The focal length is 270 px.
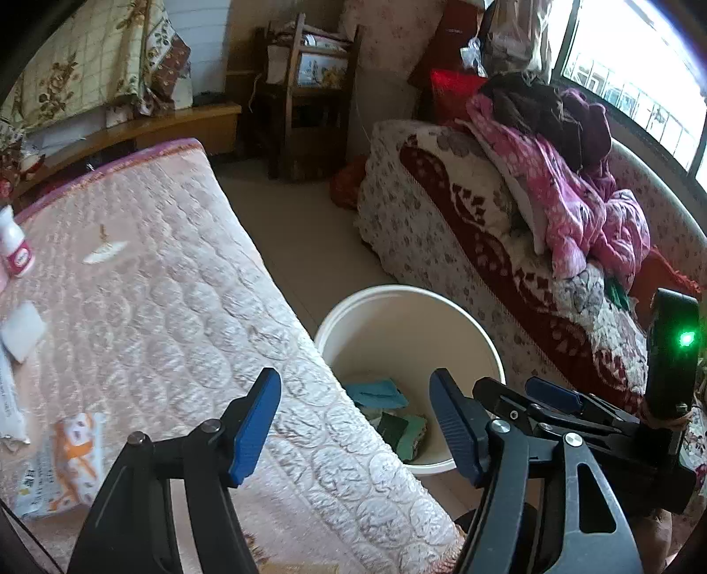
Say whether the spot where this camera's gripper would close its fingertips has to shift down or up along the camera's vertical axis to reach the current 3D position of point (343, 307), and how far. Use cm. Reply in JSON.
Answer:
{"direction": "up", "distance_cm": 2.9}

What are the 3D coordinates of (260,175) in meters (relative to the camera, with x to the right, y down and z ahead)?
(-0.512, -0.706, 1.314)

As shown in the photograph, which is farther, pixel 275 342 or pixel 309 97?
pixel 309 97

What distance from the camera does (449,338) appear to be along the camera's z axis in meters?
0.420

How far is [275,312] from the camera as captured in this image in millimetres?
228

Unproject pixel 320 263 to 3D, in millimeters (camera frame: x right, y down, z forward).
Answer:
(-116, -140, 946)

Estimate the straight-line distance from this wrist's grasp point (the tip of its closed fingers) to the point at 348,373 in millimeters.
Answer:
400

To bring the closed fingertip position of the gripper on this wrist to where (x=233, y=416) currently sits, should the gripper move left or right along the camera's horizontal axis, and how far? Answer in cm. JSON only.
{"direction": "left", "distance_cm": 4.1}

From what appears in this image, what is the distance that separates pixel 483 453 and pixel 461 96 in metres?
0.922

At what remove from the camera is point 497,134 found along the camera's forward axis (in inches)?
19.22

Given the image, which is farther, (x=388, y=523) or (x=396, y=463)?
(x=396, y=463)

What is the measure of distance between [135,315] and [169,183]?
280 millimetres

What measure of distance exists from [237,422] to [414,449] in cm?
41.3

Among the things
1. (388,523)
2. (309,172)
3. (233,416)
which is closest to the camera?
(233,416)

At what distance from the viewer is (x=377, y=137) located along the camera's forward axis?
0.723 metres

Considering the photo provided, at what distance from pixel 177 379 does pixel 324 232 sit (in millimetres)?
956

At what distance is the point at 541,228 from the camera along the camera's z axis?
0.469 metres

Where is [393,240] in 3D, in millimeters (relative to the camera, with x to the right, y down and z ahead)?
(131, -203, 856)

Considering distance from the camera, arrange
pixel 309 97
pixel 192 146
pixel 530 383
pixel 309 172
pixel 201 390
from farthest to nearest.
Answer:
pixel 309 172, pixel 309 97, pixel 192 146, pixel 530 383, pixel 201 390

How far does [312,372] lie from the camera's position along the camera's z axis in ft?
0.657

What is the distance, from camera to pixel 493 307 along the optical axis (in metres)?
0.572

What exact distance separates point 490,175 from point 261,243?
803mm

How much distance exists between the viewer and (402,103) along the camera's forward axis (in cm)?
120.4

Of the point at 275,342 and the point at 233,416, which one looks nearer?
the point at 233,416

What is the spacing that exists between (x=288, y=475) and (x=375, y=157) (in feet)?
2.821

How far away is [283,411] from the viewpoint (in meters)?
0.173

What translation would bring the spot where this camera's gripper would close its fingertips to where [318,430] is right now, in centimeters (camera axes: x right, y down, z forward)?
(-2.3, 5.3, 4.1)
